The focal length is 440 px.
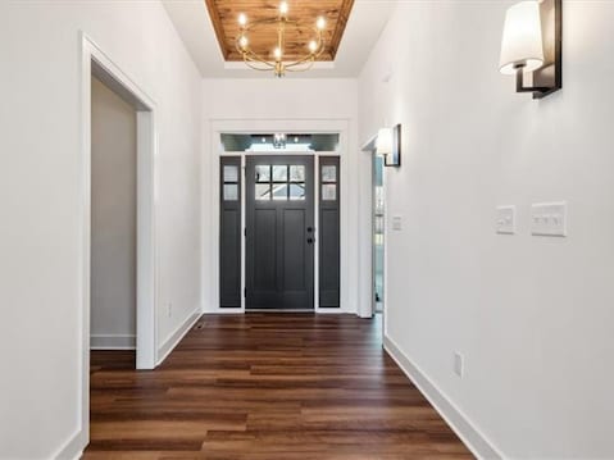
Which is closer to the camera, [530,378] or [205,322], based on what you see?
[530,378]

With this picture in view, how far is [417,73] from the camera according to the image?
302cm

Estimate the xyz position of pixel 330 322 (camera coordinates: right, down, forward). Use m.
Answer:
(0.25, 1.03, 4.86)

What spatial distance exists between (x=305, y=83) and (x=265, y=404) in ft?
12.5

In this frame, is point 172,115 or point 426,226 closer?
point 426,226

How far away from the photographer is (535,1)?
152 centimetres

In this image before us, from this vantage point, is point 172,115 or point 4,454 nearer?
point 4,454

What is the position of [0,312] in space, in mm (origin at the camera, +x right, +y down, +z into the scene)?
(-1043, 279, 1456)

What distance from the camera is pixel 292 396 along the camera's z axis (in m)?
2.77

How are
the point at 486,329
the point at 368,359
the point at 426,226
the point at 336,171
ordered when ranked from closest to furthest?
the point at 486,329, the point at 426,226, the point at 368,359, the point at 336,171

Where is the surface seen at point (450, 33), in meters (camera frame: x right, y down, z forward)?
(0.78, -1.07, 2.41)

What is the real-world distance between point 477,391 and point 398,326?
4.71 ft

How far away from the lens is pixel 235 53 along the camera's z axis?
464cm

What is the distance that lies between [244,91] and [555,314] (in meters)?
4.45

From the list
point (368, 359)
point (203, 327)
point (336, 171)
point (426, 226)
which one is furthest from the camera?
point (336, 171)

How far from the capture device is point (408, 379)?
10.1 ft

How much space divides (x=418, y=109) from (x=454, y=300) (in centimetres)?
136

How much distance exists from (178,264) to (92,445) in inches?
83.4

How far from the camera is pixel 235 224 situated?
538 centimetres

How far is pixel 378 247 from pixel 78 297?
4368 millimetres

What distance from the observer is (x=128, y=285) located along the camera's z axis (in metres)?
3.79

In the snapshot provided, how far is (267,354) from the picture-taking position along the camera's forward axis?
3.67m

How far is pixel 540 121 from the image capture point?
5.20 ft
